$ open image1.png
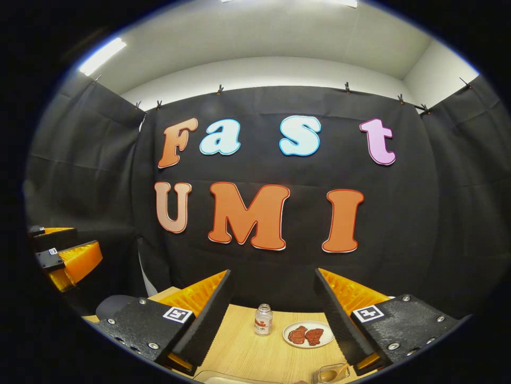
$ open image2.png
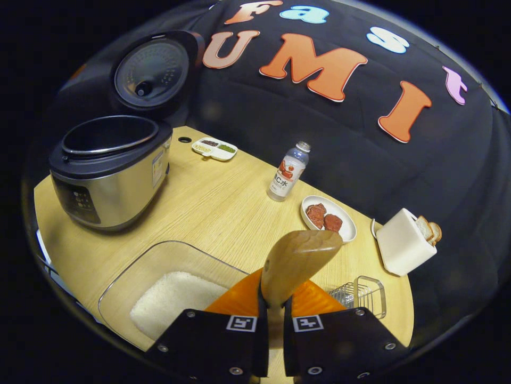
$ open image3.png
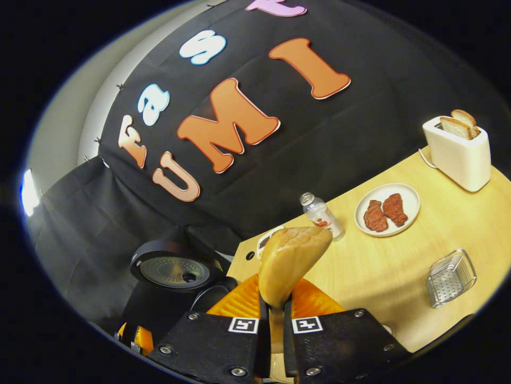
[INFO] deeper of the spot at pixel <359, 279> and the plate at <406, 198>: The plate at <406, 198>.
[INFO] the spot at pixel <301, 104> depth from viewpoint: 505 mm.
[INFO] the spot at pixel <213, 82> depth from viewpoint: 518 mm.
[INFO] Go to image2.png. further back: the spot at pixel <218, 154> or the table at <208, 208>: The spot at pixel <218, 154>.
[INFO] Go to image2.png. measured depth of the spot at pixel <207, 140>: 662 mm.
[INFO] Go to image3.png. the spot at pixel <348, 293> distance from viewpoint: 289 mm.
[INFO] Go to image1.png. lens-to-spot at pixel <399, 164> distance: 606 mm.
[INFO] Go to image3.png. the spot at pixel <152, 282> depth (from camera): 364 mm.
